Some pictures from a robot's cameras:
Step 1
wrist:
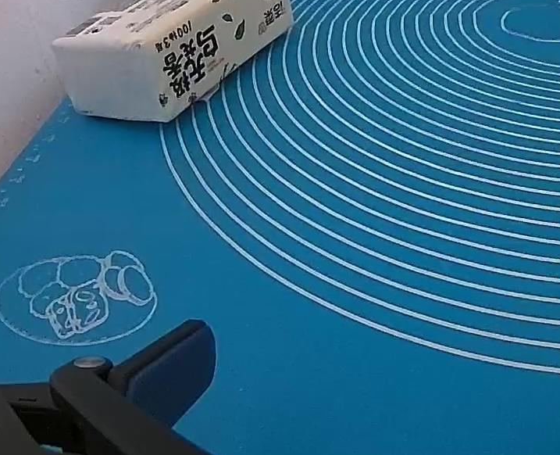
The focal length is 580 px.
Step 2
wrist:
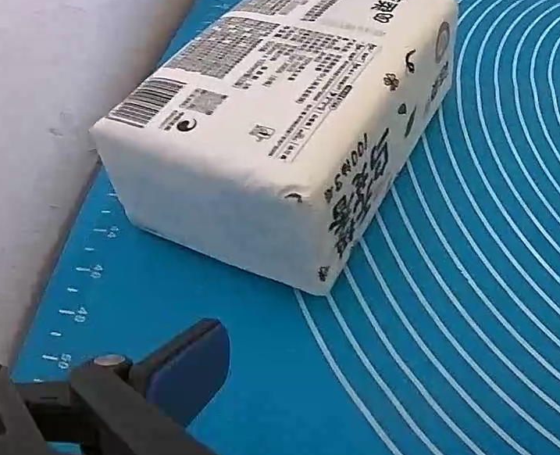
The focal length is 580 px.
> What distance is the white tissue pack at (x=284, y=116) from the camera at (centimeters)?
17.8 cm
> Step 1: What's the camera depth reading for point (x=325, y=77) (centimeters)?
32.7 cm
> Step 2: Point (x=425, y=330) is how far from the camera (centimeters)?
18.9 cm
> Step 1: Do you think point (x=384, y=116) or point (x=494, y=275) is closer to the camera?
Point (x=494, y=275)
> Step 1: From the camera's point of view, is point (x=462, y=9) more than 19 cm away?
Yes
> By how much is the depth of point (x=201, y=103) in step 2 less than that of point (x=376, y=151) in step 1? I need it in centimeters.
7.7 cm
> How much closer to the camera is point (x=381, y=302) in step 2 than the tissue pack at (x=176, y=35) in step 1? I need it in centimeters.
9.3 cm
